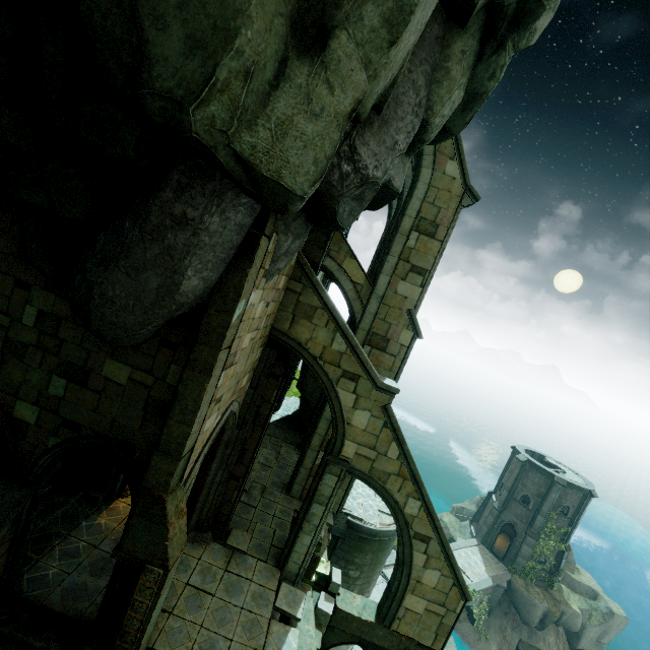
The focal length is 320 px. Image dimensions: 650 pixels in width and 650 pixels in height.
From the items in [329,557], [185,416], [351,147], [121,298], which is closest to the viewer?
[121,298]

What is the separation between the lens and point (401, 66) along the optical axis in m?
6.08

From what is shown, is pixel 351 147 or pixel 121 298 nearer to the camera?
pixel 121 298

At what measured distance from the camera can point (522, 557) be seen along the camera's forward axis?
29469mm

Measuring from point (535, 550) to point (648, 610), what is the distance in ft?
170

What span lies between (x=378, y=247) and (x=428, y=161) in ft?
29.8

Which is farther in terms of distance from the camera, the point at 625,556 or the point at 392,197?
the point at 625,556

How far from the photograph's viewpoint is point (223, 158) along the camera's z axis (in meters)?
4.61

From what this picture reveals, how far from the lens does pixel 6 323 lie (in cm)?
673

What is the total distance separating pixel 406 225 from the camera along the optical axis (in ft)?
45.6

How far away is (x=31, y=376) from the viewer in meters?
6.81

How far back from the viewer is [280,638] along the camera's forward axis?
926 centimetres

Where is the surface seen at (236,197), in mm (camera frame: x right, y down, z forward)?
(-1503, -2155, 5496)

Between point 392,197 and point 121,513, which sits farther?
point 121,513

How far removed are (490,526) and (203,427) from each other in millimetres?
35774

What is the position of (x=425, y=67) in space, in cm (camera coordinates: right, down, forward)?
(206, -530, 670)

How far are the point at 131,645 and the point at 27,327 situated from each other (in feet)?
23.4

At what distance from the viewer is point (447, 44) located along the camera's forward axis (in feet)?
22.4

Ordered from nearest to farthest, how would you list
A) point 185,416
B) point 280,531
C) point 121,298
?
point 121,298, point 185,416, point 280,531

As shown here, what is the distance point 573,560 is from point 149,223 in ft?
158

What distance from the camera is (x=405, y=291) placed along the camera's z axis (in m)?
14.2

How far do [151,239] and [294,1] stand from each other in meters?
3.86

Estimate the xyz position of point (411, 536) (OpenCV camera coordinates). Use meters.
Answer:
(2.89, 7.05, 10.81)
